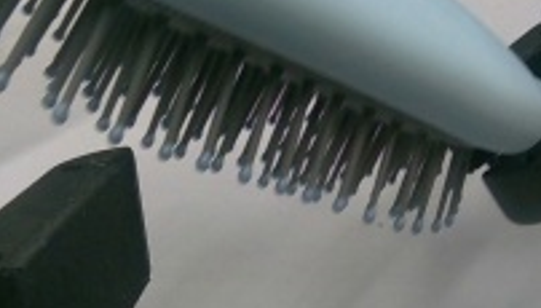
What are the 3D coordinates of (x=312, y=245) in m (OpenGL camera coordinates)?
(0.016, -0.034, -0.214)

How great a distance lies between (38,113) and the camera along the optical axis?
0.263 meters

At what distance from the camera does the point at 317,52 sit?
100 millimetres

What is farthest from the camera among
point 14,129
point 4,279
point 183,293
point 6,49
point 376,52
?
point 6,49

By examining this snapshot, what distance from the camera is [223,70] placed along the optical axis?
0.108 m

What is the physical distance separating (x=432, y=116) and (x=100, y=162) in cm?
6.0

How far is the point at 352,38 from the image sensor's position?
9.9cm

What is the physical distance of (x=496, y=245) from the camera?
22.0 cm

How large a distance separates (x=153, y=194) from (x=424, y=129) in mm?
138

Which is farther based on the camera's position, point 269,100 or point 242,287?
point 242,287

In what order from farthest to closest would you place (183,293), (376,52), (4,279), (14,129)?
(14,129) > (183,293) > (376,52) > (4,279)

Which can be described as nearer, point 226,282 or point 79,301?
point 79,301

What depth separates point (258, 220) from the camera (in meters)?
0.222

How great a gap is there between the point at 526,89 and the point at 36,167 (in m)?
0.188

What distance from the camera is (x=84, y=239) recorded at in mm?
85

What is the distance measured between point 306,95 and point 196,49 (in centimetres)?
2.1

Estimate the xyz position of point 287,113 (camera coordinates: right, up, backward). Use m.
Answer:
(0.004, 0.007, -0.112)

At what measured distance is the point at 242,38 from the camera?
0.102 m

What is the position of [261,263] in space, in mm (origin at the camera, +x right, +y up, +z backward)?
(-3, -39, -205)

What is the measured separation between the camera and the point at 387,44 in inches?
3.92

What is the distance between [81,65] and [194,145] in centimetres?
15.0

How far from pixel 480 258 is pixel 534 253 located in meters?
0.024

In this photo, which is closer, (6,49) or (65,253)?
(65,253)
